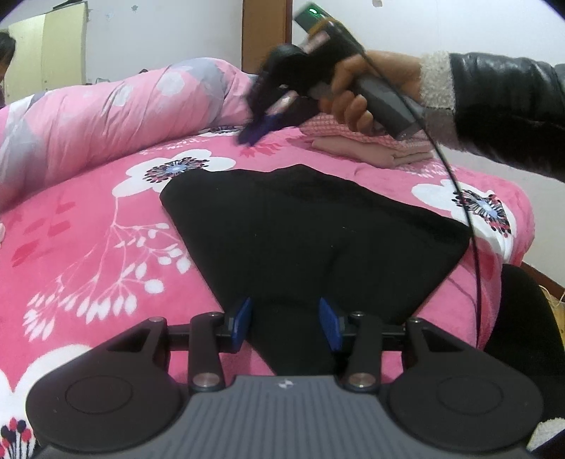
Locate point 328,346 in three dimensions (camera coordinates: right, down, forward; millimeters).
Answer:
(24, 57, 132)

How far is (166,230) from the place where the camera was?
25.5 cm

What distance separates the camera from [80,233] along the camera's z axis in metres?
0.26

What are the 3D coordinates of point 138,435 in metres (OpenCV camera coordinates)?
(-0.030, 0.040, 0.036)

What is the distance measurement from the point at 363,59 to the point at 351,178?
21.8 cm

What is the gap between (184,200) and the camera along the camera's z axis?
264mm

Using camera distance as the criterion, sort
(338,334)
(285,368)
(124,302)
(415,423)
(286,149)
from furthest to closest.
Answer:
(286,149), (124,302), (285,368), (338,334), (415,423)

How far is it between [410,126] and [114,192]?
0.44 metres

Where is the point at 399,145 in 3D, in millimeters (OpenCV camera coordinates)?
(219, -182, 446)

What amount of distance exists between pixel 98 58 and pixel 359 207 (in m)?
2.69

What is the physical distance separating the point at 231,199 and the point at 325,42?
17.8cm

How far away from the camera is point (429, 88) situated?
0.587ft

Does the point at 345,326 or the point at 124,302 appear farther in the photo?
the point at 124,302

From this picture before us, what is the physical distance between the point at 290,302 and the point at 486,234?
261mm

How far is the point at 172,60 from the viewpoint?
1.92 metres

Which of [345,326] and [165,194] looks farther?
[165,194]

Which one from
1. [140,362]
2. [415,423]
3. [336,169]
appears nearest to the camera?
[415,423]

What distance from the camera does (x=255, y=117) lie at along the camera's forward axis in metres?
0.27

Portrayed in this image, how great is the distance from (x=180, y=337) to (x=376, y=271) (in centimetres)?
13.6

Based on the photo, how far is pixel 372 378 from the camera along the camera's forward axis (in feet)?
0.20

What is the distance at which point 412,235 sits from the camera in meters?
0.21

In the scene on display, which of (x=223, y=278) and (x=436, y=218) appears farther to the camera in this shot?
(x=436, y=218)

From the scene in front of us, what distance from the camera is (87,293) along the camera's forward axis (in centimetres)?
16.9
